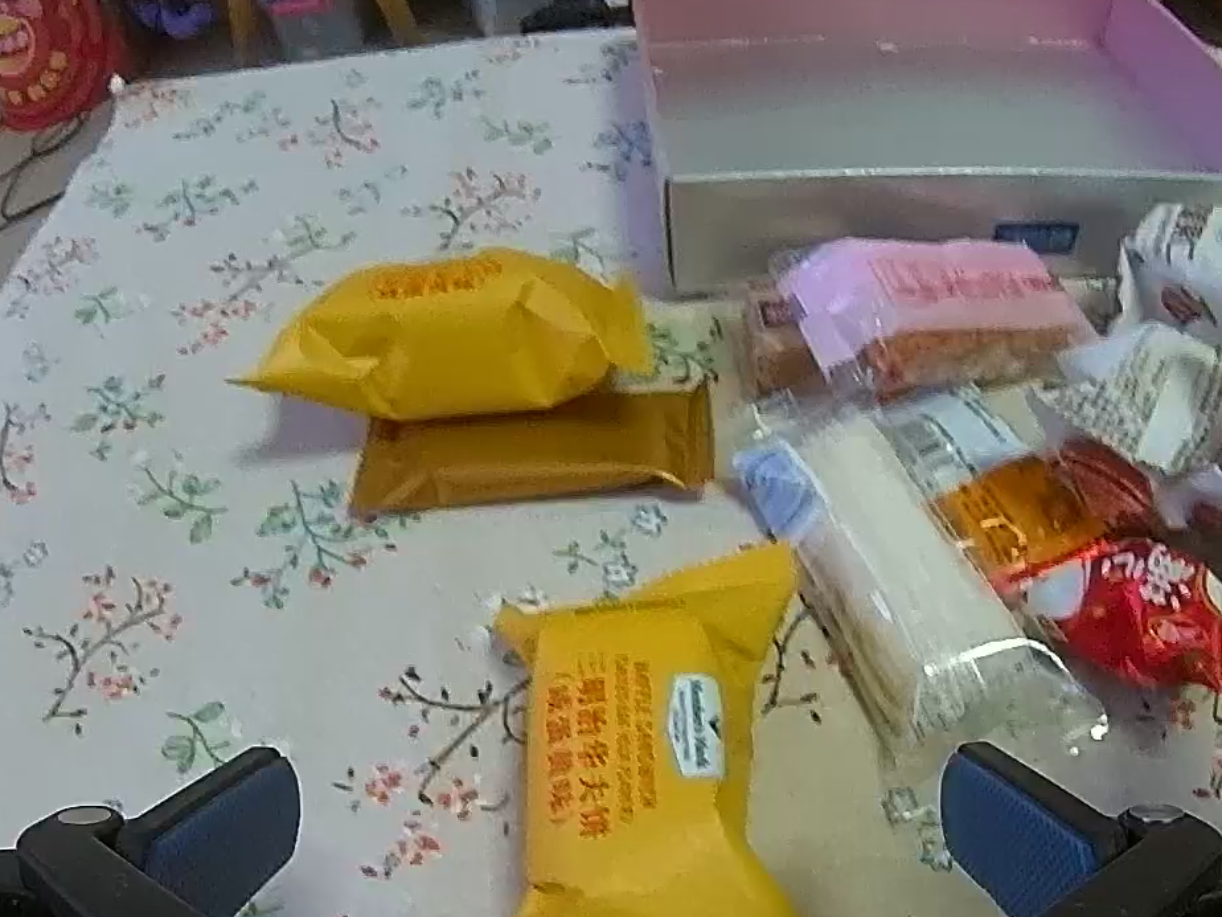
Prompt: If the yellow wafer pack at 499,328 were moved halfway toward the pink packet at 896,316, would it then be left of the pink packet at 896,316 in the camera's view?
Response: yes

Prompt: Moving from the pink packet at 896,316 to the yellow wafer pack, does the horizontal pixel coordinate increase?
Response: no

